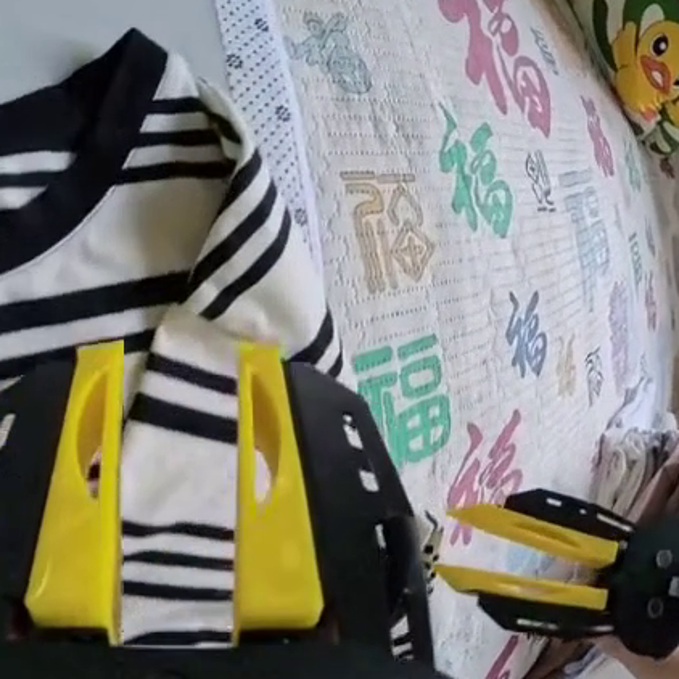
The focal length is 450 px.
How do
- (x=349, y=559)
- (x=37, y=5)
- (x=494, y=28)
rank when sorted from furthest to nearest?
(x=494, y=28) > (x=37, y=5) > (x=349, y=559)

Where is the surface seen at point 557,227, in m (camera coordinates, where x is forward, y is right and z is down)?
(0.502, 0.258, -0.123)

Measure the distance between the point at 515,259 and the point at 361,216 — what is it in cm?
20.2

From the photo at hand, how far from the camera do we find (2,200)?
0.486 ft

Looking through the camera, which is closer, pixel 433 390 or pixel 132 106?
pixel 132 106

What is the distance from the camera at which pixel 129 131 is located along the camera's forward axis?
18.1 centimetres

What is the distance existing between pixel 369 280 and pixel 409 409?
96 mm

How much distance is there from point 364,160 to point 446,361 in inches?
6.28

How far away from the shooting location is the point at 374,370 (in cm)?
30.5

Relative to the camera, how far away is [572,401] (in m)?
0.527

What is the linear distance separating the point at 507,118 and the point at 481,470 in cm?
34.5

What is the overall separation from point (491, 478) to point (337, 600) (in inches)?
15.06

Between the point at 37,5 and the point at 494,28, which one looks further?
the point at 494,28

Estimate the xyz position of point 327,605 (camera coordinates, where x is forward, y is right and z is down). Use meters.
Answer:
(0.065, 0.001, 0.042)

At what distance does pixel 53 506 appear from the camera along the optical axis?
64 millimetres

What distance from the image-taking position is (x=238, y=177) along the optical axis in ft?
0.672

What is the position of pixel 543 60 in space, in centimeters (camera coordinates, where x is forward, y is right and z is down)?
(55.1, 31.1, -37.1)

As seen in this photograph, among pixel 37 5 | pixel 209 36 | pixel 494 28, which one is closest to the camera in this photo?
pixel 37 5

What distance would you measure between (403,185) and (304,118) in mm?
90

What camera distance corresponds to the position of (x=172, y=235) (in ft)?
0.653

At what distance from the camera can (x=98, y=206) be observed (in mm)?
176

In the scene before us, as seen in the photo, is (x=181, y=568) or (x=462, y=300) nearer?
(x=181, y=568)

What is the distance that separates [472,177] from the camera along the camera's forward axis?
384 mm
